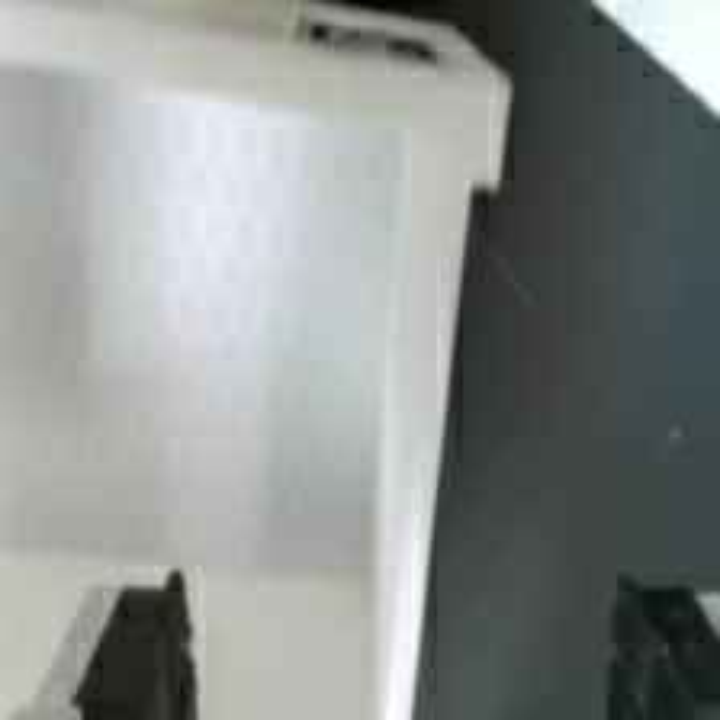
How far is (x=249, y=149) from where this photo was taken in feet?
0.361

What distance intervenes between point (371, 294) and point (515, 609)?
7.0 centimetres

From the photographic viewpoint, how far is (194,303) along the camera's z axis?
0.117 metres

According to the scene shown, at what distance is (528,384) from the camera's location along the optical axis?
0.423ft

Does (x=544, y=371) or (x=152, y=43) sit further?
(x=544, y=371)

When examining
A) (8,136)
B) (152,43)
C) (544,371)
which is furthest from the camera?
(544,371)

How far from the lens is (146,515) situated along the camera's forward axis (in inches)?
5.09

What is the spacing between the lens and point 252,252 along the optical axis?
0.115m

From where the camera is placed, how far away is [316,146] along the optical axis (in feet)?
0.362

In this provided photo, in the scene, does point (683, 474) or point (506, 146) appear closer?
point (506, 146)

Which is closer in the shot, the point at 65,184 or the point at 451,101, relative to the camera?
the point at 451,101

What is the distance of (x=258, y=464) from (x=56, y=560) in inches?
2.13

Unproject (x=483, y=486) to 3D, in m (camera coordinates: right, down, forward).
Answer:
(0.032, 0.020, 0.136)

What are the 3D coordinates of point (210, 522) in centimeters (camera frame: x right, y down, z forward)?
(-4.0, 2.4, 13.1)

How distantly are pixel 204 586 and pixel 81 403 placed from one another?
0.129 feet

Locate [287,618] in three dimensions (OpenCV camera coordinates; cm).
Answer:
(-2.0, 3.8, 13.1)

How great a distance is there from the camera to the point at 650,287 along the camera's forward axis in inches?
4.91

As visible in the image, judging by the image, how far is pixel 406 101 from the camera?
0.069 meters

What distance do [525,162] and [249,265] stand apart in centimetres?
6.5

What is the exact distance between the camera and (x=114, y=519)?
0.423 ft

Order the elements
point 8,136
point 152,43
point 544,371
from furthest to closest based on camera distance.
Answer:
point 544,371, point 8,136, point 152,43

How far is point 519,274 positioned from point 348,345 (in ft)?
0.138

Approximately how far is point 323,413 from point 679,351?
90mm
